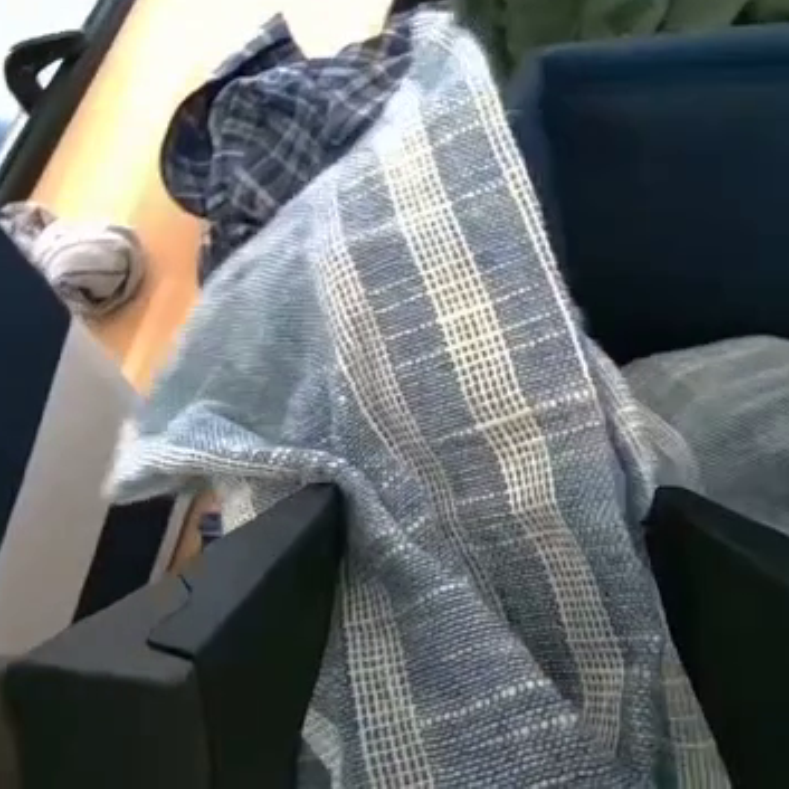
For the next grasp on the striped garment at (x=387, y=372), shift left or shift right? Answer: The striped garment at (x=387, y=372)? left.
How far is the plaid shirt at (x=282, y=108) displaced sideways from the gripper fingers? Answer: 8.8 cm left, approximately.
How far must the jaws travel forward to reach the level of the plaid shirt at (x=282, y=108)? Answer: Still 38.2 cm.
In the gripper's camera frame: up or down to point at the striped garment at (x=387, y=372)? Answer: Should be up.
